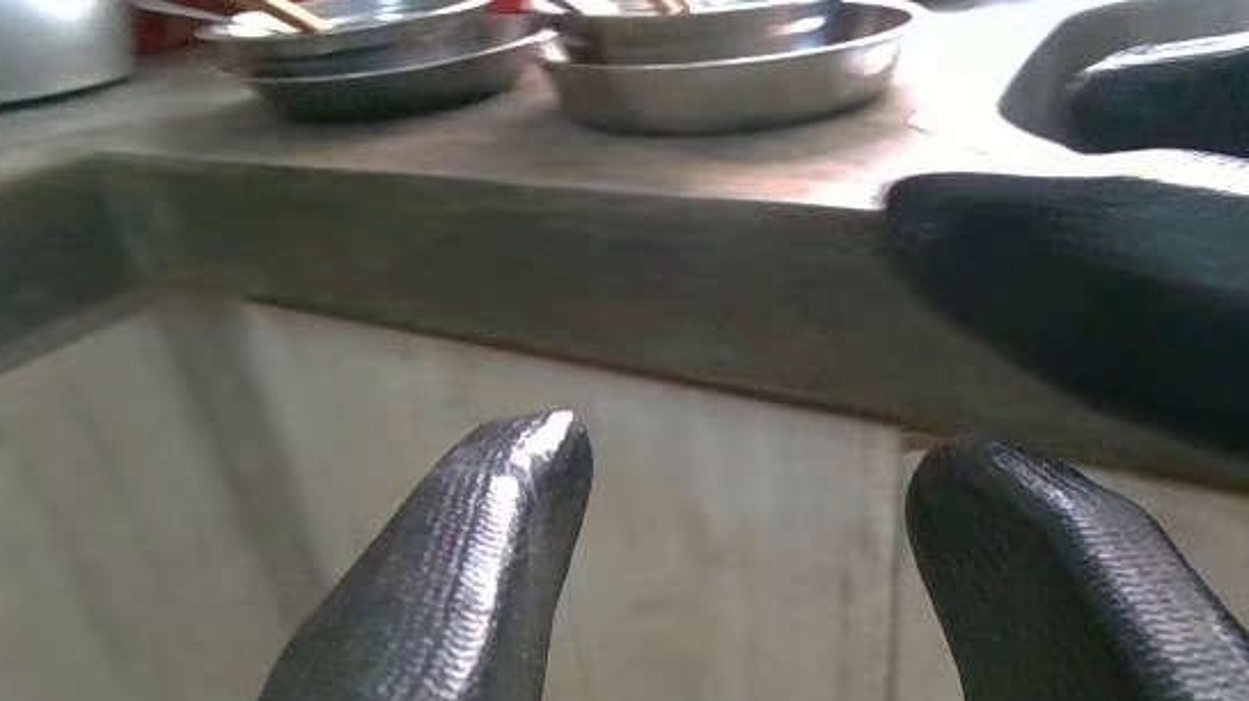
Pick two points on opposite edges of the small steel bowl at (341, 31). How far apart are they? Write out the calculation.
Actual size ≈ 13.5 cm
Edge pixels: (217, 46), (484, 15)
Apparent size = √((484 - 217)² + (46 - 15)²) = 269 px
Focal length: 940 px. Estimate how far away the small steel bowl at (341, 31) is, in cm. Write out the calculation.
Distance = focal length × actual size / apparent size = 940 × 13.5 / 269 = 47.2 cm
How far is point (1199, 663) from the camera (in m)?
0.06
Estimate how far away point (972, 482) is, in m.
0.09
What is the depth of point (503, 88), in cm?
50.2
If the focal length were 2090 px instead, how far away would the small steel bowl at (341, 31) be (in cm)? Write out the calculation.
Distance = focal length × actual size / apparent size = 2090 × 13.5 / 269 = 104.9 cm
